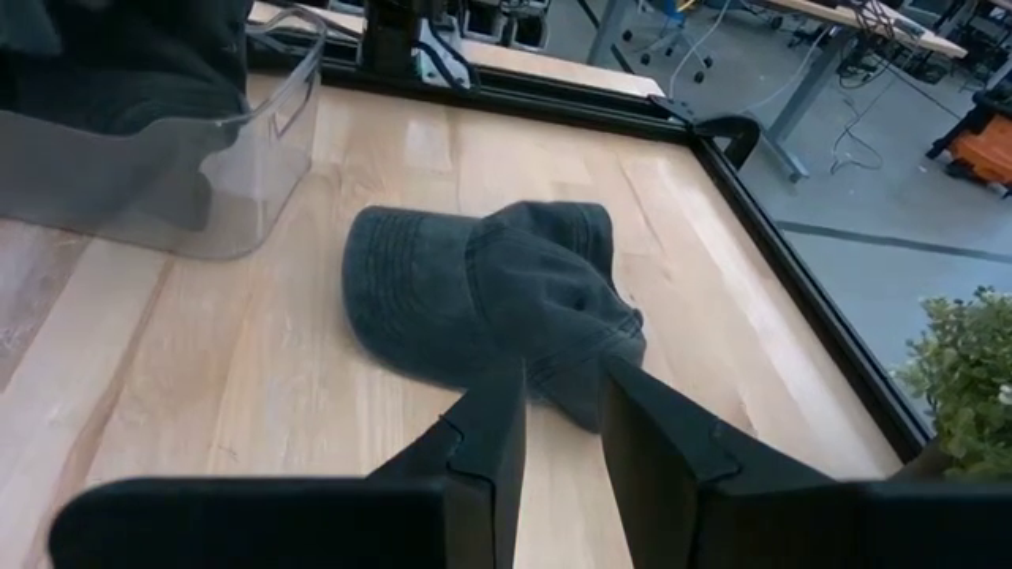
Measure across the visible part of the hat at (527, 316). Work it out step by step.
Real size ≈ 18.9 cm
Edges: (348, 316), (641, 316)
Size in pixels = 641 − 348 = 293 px
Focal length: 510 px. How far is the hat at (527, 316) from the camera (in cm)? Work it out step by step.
Depth = focal length × real size ÷ size in pixels = 510 × 18.9 ÷ 293 = 32.9 cm
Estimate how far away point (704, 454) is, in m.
0.064
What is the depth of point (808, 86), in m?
2.688
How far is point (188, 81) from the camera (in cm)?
29.3
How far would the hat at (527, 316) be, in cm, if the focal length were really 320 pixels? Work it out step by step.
Depth = focal length × real size ÷ size in pixels = 320 × 18.9 ÷ 293 = 20.6 cm
